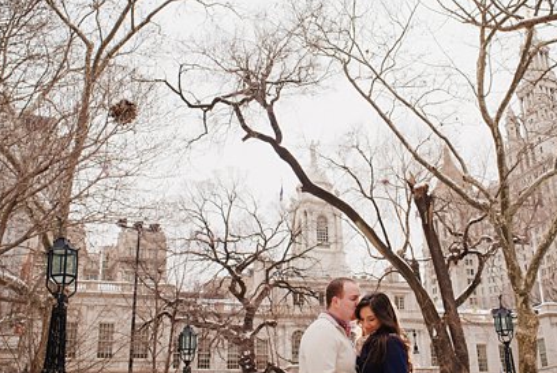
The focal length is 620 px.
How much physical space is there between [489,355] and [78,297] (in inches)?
1084

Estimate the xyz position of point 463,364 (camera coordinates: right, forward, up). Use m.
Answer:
(3.07, 10.27, -2.94)

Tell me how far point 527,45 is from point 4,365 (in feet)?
39.3

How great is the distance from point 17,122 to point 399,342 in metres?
6.79

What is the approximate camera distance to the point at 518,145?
44.9ft

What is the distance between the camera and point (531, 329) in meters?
9.89

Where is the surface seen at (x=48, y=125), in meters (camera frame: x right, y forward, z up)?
(-3.15, 8.70, 0.85)

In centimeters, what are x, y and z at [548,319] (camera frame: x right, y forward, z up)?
(1783, 4041, -876)

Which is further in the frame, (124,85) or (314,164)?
(314,164)

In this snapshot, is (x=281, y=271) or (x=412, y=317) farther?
(x=412, y=317)

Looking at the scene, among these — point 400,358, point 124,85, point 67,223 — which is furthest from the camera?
point 124,85

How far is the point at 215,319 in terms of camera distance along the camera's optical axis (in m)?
24.1

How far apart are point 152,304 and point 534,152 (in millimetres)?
18665

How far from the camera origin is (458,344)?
33.8 feet

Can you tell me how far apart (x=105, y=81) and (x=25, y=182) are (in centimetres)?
374

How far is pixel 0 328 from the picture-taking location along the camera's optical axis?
12216 millimetres

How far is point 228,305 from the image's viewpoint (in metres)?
32.8

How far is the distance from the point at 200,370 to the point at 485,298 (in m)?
43.9

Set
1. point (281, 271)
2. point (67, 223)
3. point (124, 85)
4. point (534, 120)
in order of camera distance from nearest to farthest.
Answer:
point (67, 223), point (124, 85), point (534, 120), point (281, 271)

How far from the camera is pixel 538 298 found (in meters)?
52.1

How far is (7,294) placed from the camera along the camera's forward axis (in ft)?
50.8

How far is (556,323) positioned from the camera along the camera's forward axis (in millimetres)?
40636

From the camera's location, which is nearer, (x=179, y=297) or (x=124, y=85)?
(x=124, y=85)
